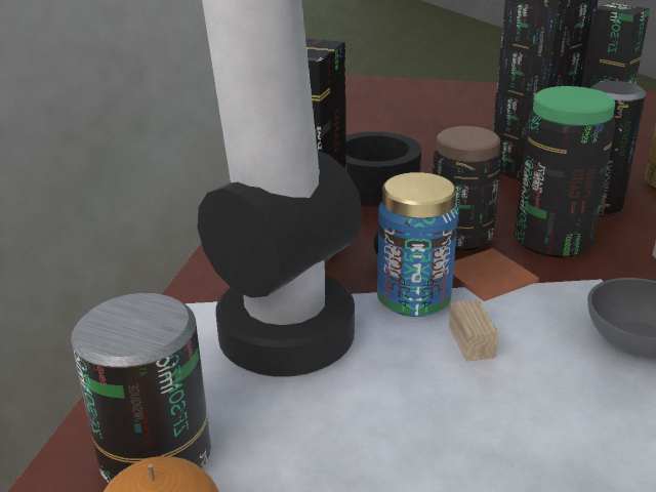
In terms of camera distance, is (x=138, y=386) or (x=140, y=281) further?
(x=140, y=281)

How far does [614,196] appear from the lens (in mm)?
793

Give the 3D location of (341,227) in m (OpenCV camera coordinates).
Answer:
(0.010, -0.014, 0.566)

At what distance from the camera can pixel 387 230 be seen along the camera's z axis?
0.619 m

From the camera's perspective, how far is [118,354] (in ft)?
1.421

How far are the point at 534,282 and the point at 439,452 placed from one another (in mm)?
239

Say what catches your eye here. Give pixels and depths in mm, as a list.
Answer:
- block (473, 330): 588 mm
- jar (564, 170): 686 mm

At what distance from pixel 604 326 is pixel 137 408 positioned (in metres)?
0.355

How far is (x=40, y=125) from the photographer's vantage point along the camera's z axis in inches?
30.51

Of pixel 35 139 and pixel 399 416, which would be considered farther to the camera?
pixel 35 139

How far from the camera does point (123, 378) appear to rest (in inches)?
17.08

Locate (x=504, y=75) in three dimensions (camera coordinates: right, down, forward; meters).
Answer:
(0.199, -0.192, 0.854)

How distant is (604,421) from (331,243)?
232 millimetres

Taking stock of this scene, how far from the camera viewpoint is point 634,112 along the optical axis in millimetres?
749

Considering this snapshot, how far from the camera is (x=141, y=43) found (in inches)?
38.15

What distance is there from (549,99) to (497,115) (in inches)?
7.75

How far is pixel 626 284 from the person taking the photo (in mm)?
638
